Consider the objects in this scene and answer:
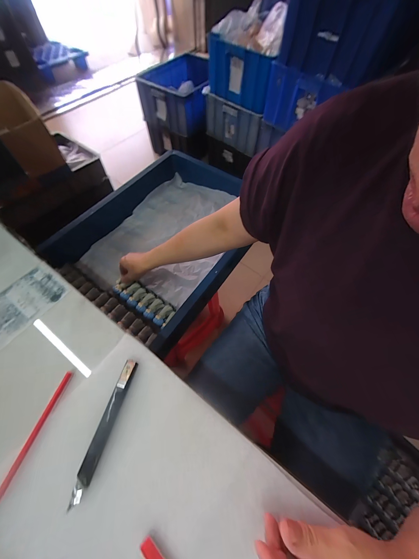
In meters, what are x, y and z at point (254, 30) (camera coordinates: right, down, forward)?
(0.274, -1.529, 1.377)

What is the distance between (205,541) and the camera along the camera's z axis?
209mm

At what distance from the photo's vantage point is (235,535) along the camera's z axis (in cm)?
21.1

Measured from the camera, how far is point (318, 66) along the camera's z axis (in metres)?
0.991

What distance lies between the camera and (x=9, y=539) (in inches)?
8.00

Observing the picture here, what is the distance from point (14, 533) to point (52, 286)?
0.877ft

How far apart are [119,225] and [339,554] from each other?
0.770 meters

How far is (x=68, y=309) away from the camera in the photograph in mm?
321

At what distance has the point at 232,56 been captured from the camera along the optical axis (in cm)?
132.1

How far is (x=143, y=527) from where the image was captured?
0.694 ft

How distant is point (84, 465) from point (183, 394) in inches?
4.57

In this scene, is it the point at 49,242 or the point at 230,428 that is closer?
the point at 230,428

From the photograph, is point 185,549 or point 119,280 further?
point 119,280

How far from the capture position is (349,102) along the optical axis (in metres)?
0.187

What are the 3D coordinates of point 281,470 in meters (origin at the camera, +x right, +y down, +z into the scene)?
(0.075, 0.200, 0.234)

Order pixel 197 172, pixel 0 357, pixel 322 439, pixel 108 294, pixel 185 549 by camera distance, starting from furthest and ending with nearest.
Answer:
pixel 197 172 → pixel 108 294 → pixel 322 439 → pixel 0 357 → pixel 185 549

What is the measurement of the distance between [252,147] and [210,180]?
81.7 centimetres

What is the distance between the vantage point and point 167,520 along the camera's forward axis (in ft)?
0.708

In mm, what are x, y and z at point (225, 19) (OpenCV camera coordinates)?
(88, -1412, 1219)

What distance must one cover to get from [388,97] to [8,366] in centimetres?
47.9

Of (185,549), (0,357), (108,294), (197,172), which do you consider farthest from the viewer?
(197,172)

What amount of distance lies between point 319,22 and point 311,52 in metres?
0.086

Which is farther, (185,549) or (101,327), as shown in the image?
(101,327)
